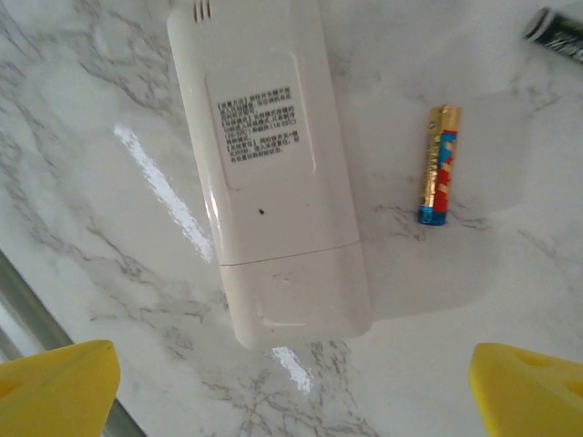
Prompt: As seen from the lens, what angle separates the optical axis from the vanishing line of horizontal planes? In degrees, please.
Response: 81 deg.

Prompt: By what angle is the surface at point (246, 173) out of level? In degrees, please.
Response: 1 deg.

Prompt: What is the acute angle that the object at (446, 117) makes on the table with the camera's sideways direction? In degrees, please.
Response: 79 deg.

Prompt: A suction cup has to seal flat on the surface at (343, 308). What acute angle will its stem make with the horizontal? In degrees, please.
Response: 71 deg.

